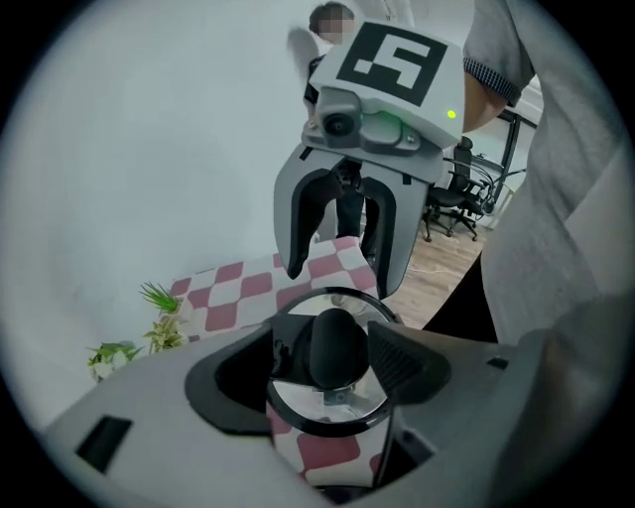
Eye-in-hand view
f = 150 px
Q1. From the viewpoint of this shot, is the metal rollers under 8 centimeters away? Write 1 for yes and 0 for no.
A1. I can't spot any metal rollers.

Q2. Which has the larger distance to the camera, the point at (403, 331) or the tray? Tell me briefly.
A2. No tray in view, so I can't say.

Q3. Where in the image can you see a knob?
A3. (334, 337)

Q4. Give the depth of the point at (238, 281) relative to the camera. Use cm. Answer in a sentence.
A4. The picture puts the point at (238, 281) at a depth of 35.2 centimeters.

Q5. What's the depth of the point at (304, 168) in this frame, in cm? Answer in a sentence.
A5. The point at (304, 168) has a depth from the camera of 11.6 centimeters.

